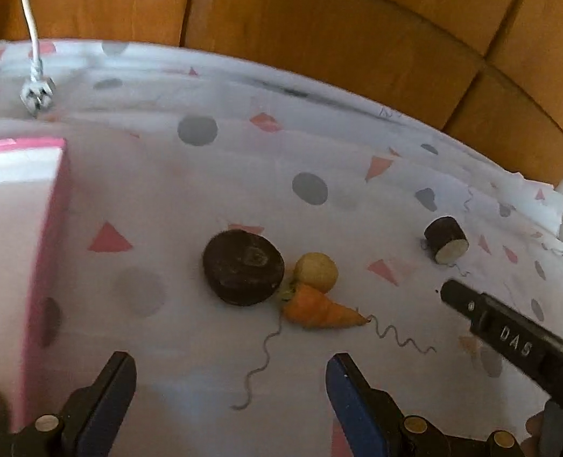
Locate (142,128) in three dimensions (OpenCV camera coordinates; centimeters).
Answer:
(-10.1, -7.8, 22.6)

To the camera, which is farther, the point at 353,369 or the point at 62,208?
the point at 62,208

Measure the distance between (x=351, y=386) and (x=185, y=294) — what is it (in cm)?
10.1

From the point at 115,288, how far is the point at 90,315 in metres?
0.02

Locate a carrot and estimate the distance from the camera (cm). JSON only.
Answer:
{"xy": [322, 311], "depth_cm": 17.1}

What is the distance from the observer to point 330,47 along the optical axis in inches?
14.08

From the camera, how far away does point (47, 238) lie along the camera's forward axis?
12.6 centimetres

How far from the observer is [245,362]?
0.15 meters

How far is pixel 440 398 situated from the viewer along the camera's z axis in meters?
0.17

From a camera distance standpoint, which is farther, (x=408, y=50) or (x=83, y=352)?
(x=408, y=50)

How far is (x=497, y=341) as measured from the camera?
5.02 inches

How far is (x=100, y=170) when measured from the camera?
0.19 m

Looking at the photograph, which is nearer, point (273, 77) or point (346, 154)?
point (346, 154)

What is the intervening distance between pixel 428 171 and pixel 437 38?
7.97 inches

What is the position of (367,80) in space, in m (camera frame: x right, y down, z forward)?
(0.117, -0.193, 0.392)

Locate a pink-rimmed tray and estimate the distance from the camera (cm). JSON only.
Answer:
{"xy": [47, 237], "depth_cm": 12.4}

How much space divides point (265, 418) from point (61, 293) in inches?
4.51

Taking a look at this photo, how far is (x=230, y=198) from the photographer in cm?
22.3

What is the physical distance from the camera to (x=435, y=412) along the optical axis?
16.5 centimetres
